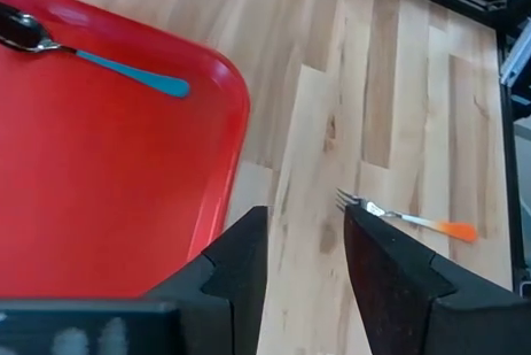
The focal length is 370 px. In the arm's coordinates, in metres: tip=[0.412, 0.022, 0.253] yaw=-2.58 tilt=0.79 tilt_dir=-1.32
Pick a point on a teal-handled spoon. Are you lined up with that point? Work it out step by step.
Teal-handled spoon: pixel (155, 80)
Where the gripper would land, going straight down: (206, 286)
Error right in the picture ≈ -0.067 m
Error up in the picture ≈ 0.201 m
Picture right, in the arm's axes = (cos(yaw), sin(yaw)) = (cos(-2.58), sin(-2.58)) = (-0.846, -0.533)
Picture up, in the arm's axes = (-sin(yaw), cos(yaw)) = (0.533, -0.846)
Move = error right · picture right + error up · picture up = -0.067 · (-0.846, -0.533) + 0.201 · (0.533, -0.846) = (0.164, -0.134) m
New position = tip + move = (0.412, 0.022) + (0.164, -0.134) = (0.576, -0.112) m
Distance to move = √(0.164² + (-0.134)²) = 0.212 m
Lined up (within 0.02 m)? 0.212 ≥ 0.02, so no
